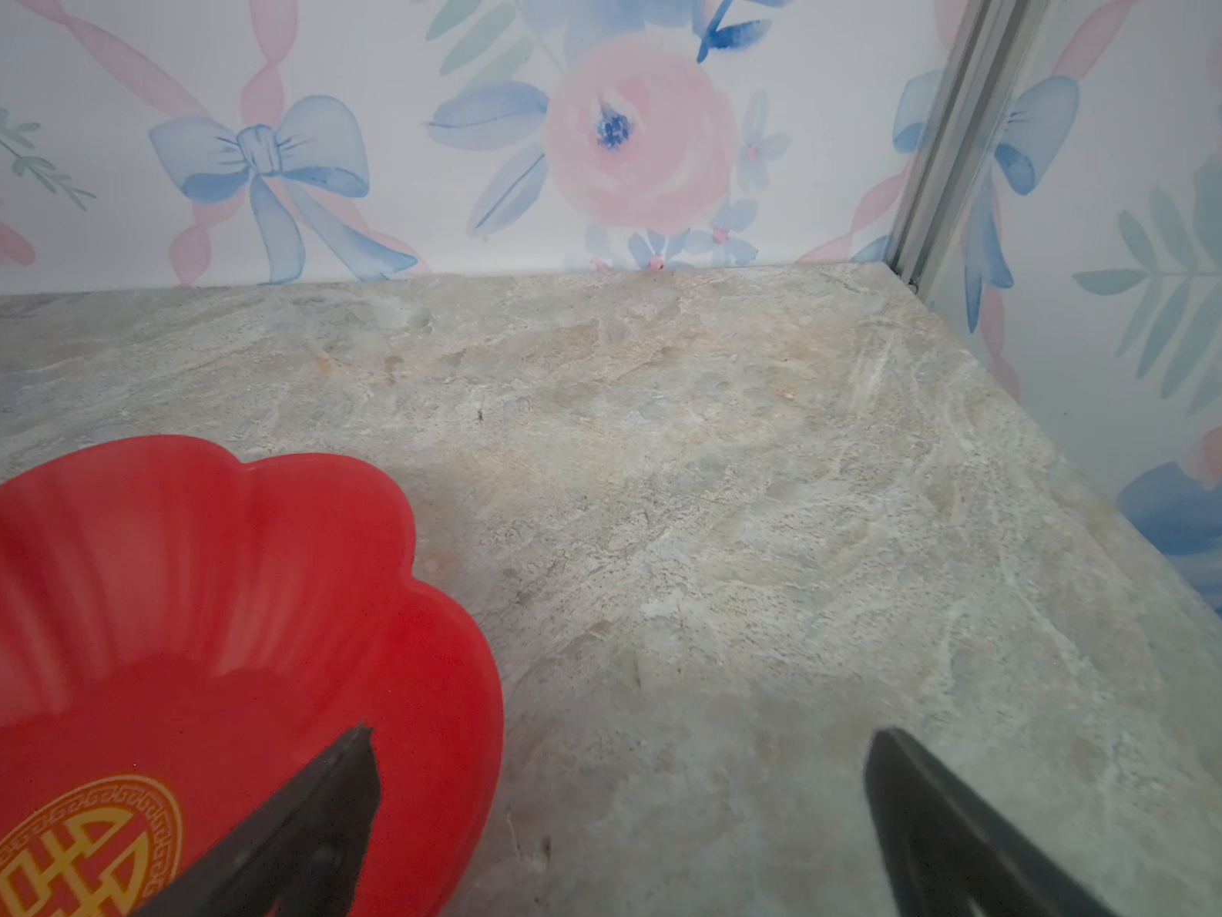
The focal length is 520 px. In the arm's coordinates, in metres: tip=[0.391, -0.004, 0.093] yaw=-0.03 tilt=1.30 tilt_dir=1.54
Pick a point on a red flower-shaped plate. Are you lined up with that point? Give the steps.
Red flower-shaped plate: pixel (178, 611)
Going straight down, the gripper lands at: (617, 875)
Offset right in the image: about -0.163 m
Offset up in the image: about 0.075 m
Image right, in the arm's axes = (cos(yaw), sin(yaw)) = (cos(-0.03), sin(-0.03)) = (1.000, -0.030)
Image up, in the arm's axes = (-sin(yaw), cos(yaw)) = (0.030, 1.000)
Move = offset right * image right + offset up * image up = -0.163 * (1.000, -0.030) + 0.075 * (0.030, 1.000) = (-0.161, 0.080) m
New position = tip + move = (0.391, -0.004) + (-0.161, 0.080) = (0.230, 0.076) m
Distance to move = sqrt((-0.161)^2 + 0.080^2) = 0.180 m
Lined up (within 0.02 m)? 0.180 >= 0.02, so no
